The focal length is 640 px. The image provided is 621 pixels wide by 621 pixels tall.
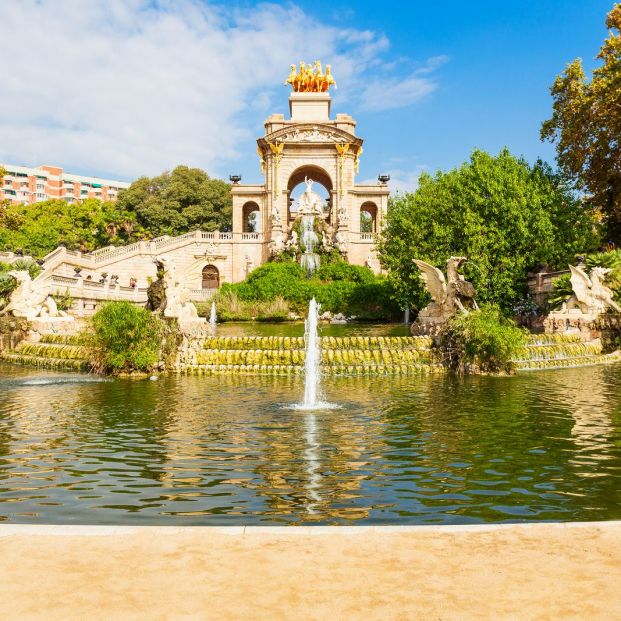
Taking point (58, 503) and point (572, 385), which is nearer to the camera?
point (58, 503)

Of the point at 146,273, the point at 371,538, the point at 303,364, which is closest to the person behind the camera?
the point at 371,538

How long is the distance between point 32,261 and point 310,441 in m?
34.0

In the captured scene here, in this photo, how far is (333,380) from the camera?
682 inches

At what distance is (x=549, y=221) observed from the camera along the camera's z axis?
28828 millimetres

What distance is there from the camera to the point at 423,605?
4.06 meters

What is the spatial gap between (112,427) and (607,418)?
8681 millimetres

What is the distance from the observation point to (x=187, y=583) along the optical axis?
4391 mm

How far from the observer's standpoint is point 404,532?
212 inches

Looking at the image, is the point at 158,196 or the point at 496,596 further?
the point at 158,196

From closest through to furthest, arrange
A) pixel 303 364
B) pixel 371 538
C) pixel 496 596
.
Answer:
pixel 496 596, pixel 371 538, pixel 303 364

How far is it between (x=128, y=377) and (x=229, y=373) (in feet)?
9.47

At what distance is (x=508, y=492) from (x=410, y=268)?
25.4 m

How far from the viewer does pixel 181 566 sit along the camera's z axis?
4.67 meters

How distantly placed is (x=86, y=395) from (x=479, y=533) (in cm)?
1105

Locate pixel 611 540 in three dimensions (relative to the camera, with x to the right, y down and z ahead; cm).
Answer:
(239, 182, 509)

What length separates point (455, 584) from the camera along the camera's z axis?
4.35 m

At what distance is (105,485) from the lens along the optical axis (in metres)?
7.52

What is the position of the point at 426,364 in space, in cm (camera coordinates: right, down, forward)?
(351, 163, 1944)

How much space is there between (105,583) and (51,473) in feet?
13.5

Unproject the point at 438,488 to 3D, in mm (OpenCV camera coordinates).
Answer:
(1472, 2047, 7387)

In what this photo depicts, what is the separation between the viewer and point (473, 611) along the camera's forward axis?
13.1ft

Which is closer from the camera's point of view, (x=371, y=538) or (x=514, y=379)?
(x=371, y=538)
